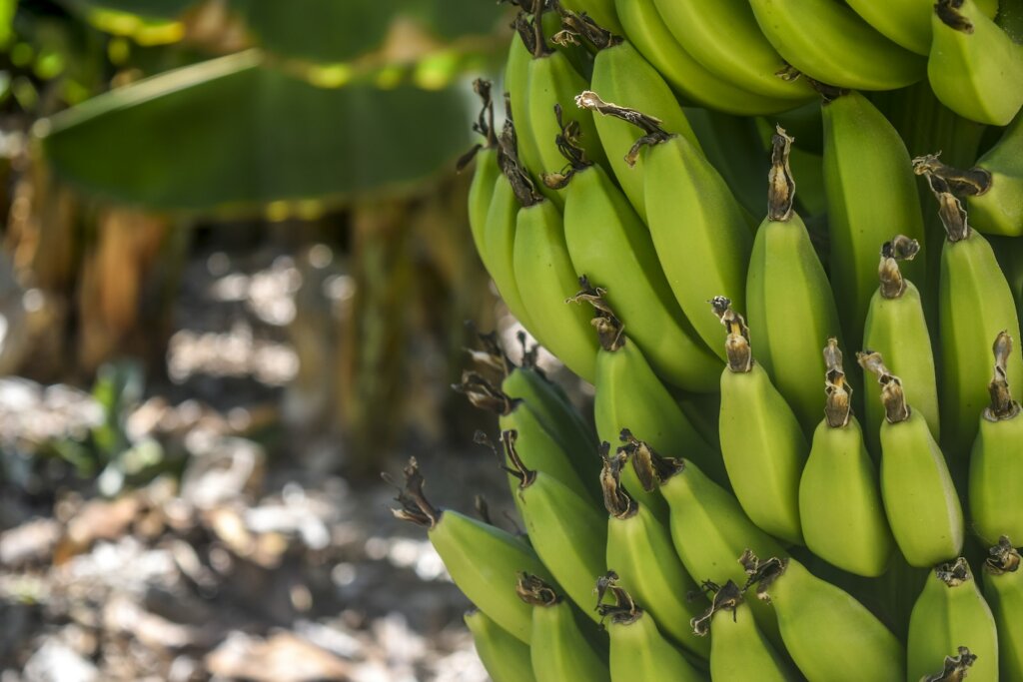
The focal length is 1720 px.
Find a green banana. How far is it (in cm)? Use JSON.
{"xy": [789, 296], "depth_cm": 73.3}
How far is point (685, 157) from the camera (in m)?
0.74
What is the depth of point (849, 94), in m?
0.75
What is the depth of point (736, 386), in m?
0.73
